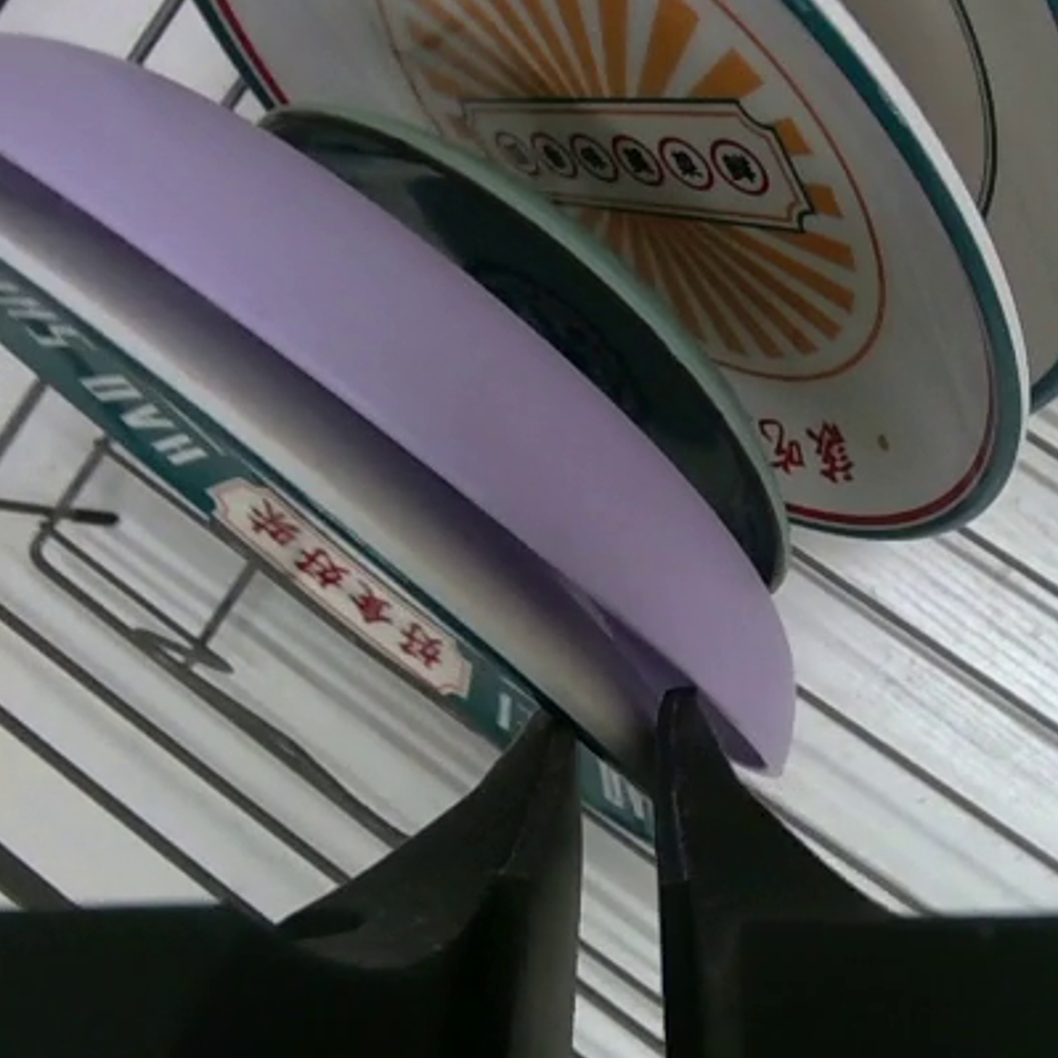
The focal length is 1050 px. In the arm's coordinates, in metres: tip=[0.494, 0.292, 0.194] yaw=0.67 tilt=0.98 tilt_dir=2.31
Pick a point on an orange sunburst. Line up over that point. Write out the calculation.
Orange sunburst: at (682, 176)
Going straight down, the gripper lands at: (704, 703)
Gap right in the image ≈ 0.006 m (measured in the arm's xy plane; from this camera angle, the point appears left of the landing spot)
Gap up in the image ≈ 0.098 m
Image right, in the arm's axes = (cos(yaw), sin(yaw)) = (cos(0.67), sin(0.67)) = (0.784, 0.621)
Image up, in the arm's axes = (-sin(yaw), cos(yaw)) = (-0.621, 0.784)
Move = gap right · image right + gap up · image up = 0.006 · (0.784, 0.621) + 0.098 · (-0.621, 0.784) = (-0.056, 0.081) m
Target = tip + move = (0.494, 0.292) + (-0.056, 0.081) = (0.438, 0.373) m
Length of the move = √((-0.056)² + 0.081²) = 0.098 m
Lined up to begin with (within 0.02 m)? 0.098 ≥ 0.02, so no
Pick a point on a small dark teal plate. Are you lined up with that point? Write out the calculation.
Small dark teal plate: at (576, 308)
Going straight down, the gripper lands at: (704, 703)
Gap right in the image ≈ -0.014 m
Gap up in the image ≈ 0.075 m
Image right, in the arm's axes = (cos(yaw), sin(yaw)) = (cos(0.67), sin(0.67)) = (0.784, 0.621)
Image up, in the arm's axes = (-sin(yaw), cos(yaw)) = (-0.621, 0.784)
Move = gap right · image right + gap up · image up = -0.014 · (0.784, 0.621) + 0.075 · (-0.621, 0.784) = (-0.058, 0.050) m
Target = tip + move = (0.494, 0.292) + (-0.058, 0.050) = (0.436, 0.342) m
Length of the move = √((-0.058)² + 0.050²) = 0.077 m
Lined up (within 0.02 m)? 0.077 ≥ 0.02, so no
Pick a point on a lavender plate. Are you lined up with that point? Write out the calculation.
Lavender plate: at (338, 308)
Going straight down, the gripper lands at: (704, 703)
Gap right in the image ≈ -0.032 m
Gap up in the image ≈ 0.052 m
Image right, in the arm's axes = (cos(yaw), sin(yaw)) = (cos(0.67), sin(0.67)) = (0.784, 0.621)
Image up, in the arm's axes = (-sin(yaw), cos(yaw)) = (-0.621, 0.784)
Move = gap right · image right + gap up · image up = -0.032 · (0.784, 0.621) + 0.052 · (-0.621, 0.784) = (-0.057, 0.021) m
Target = tip + move = (0.494, 0.292) + (-0.057, 0.021) = (0.437, 0.313) m
Length of the move = √((-0.057)² + 0.021²) = 0.061 m
Lined up (within 0.02 m)? 0.061 ≥ 0.02, so no
